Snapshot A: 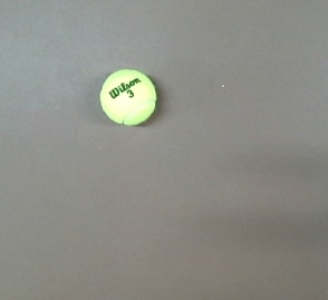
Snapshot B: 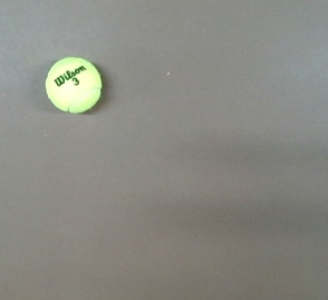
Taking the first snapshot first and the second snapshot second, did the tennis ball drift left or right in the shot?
left
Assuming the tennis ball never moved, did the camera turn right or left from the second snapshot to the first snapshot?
left
